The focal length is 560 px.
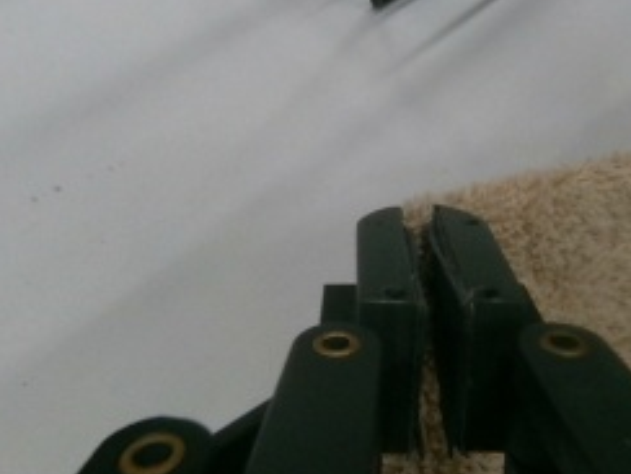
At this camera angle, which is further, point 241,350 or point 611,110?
point 611,110

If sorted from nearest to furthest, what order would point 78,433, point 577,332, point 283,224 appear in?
point 577,332
point 78,433
point 283,224

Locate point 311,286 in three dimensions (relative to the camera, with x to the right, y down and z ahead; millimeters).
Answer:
(-1, 13, 155)

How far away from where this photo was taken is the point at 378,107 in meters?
0.189

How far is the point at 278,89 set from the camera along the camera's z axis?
0.188 m

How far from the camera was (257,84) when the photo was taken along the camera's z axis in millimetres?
188

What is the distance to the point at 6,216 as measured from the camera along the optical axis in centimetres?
15.7

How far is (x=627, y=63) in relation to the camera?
213 millimetres

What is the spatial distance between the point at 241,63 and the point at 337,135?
0.043m

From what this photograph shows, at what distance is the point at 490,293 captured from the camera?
0.249ft

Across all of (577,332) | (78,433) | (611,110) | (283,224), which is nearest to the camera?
(577,332)

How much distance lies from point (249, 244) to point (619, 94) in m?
0.152

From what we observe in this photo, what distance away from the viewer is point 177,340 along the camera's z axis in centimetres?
14.5

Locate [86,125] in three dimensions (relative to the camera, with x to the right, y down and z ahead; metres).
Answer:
(-0.069, -0.034, 0.174)

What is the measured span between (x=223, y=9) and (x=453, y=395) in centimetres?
17.1

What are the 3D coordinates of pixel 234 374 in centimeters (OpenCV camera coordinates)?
(-2.0, 3.4, 14.2)

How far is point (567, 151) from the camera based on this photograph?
7.39 inches

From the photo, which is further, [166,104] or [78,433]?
[166,104]

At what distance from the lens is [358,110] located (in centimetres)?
18.7

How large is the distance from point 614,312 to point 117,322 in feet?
0.398

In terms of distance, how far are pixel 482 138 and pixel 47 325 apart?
141 mm

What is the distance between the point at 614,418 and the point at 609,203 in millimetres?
84

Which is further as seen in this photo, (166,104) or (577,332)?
(166,104)
